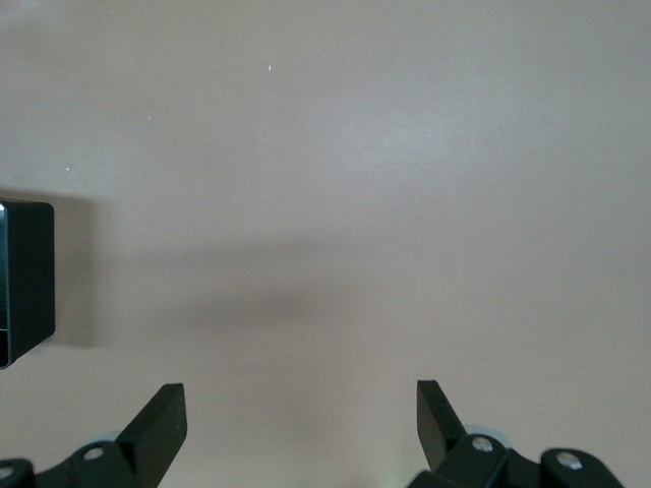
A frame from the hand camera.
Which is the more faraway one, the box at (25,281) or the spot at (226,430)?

the spot at (226,430)

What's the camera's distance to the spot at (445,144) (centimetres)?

approximately 59.3 centimetres

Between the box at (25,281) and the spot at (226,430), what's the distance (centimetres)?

approximately 39.1 centimetres

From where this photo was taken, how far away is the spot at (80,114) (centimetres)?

approximately 60.4 centimetres

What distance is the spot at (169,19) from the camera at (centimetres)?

approximately 58.0 centimetres

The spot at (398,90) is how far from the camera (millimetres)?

approximately 584 millimetres

